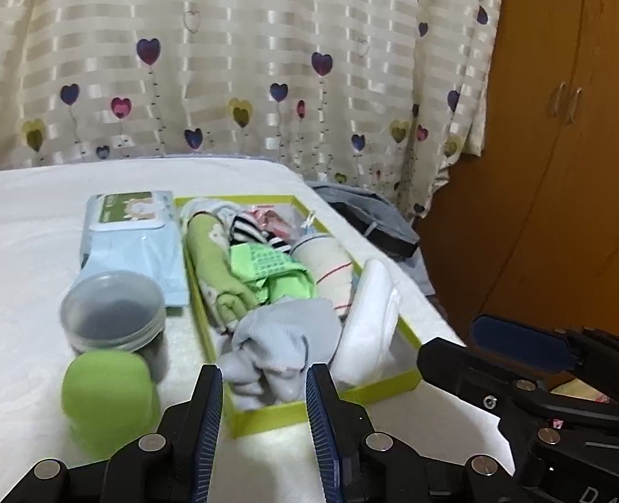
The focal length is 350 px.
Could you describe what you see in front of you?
I see a white-covered surface with an open tray of folded and rolled fabric items on it, and a packet and some small containers to its left. Behind it hangs a pale curtain patterned with heart-shaped balloons, and a brown wooden cupboard stands on the right. Black gripper parts show along the bottom and right edges.

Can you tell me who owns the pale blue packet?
No, I can't tell from a photo.

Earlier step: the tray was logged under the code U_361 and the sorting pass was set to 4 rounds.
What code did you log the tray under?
U_361

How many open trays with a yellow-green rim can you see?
Just one.

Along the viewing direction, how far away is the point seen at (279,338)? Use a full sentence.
In camera coordinates, the point seen at (279,338) has a depth of 19.2 centimetres.

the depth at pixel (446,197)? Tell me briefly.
In camera coordinates, pixel (446,197) has a depth of 107.5 centimetres.

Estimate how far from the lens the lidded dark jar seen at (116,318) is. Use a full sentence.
The lidded dark jar seen at (116,318) lies at roughly 18.8 centimetres from the camera.

